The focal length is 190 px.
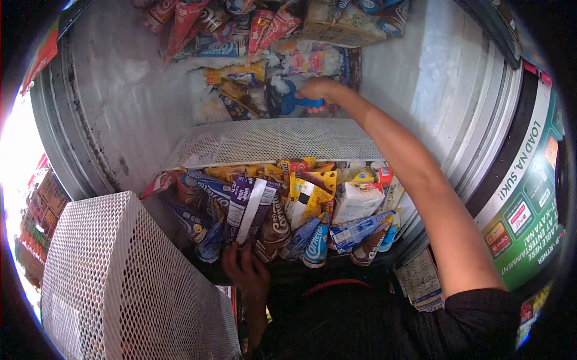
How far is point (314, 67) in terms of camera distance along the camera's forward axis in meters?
0.509

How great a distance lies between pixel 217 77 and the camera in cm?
44.4

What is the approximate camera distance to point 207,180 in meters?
0.289

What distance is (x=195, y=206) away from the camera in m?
0.384

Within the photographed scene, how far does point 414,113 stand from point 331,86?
182mm

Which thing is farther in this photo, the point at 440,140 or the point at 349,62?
the point at 349,62

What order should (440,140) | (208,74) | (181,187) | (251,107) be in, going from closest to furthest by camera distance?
(440,140) → (181,187) → (208,74) → (251,107)

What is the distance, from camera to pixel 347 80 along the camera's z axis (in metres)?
0.466

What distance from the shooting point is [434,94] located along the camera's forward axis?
225mm

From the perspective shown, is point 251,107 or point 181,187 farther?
point 251,107

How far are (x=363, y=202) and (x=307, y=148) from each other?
0.510 ft

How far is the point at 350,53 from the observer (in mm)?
442

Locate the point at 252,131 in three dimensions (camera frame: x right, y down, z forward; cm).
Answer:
(-8.5, -12.3, 42.5)

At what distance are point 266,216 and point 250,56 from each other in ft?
1.202

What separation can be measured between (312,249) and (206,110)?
0.526 m

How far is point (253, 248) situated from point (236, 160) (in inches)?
6.71

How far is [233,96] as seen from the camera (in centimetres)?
47.4

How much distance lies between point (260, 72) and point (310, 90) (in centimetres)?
21.7

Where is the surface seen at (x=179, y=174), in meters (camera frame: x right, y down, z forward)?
(-0.206, -0.016, 0.308)

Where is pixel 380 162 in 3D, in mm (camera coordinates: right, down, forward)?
(184, -40, 335)

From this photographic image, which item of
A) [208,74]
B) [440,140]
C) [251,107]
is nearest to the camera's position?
[440,140]

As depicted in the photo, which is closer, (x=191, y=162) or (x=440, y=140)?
(x=440, y=140)

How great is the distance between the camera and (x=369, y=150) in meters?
0.374
